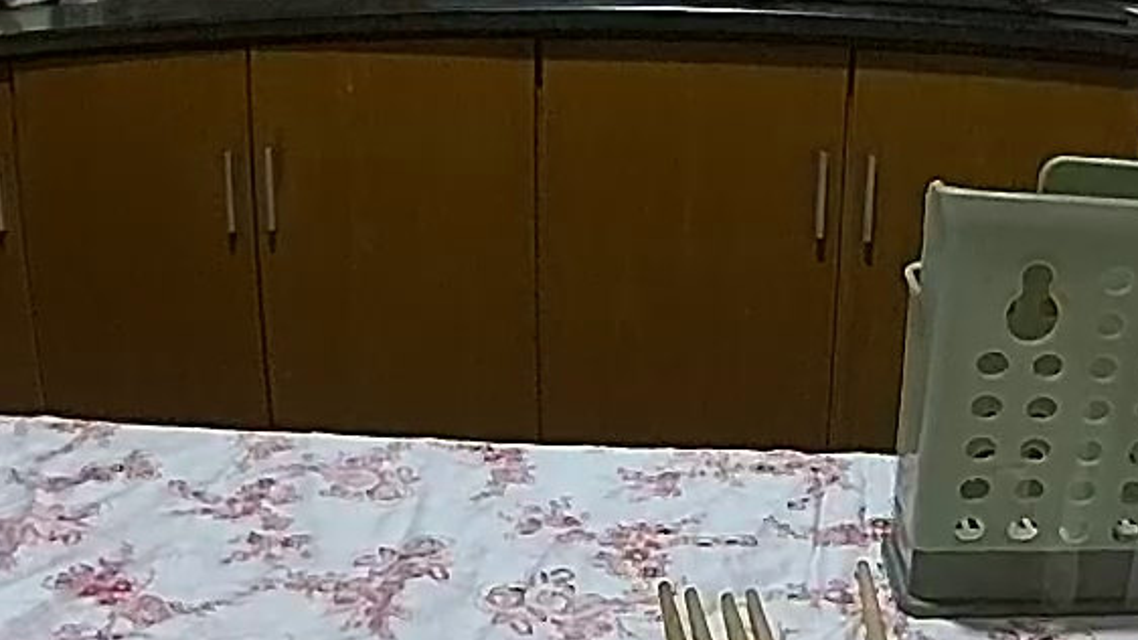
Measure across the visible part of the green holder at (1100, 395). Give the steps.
Actual size ≈ 16.0 cm
Edge pixels: (1096, 614), (1126, 161)
Apparent size = √((1126 - 1096)² + (614 - 161)²) = 454 px
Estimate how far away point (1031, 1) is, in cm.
164.6
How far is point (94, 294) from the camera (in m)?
1.60
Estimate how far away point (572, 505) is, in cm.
48.5
